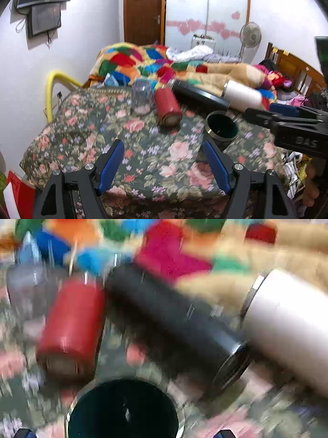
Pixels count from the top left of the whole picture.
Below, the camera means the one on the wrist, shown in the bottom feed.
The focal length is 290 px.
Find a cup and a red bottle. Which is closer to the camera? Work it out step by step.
Cup: at (124, 429), depth ≈ 22.0 cm
Red bottle: at (71, 328), depth ≈ 28.1 cm
Comparison: 22.0 < 28.1
Answer: cup
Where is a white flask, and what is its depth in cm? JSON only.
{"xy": [308, 333], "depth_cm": 22.3}
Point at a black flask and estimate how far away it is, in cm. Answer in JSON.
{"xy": [177, 328], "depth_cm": 26.5}
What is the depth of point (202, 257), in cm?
60.1
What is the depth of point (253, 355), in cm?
29.6
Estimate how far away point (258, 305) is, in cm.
25.2
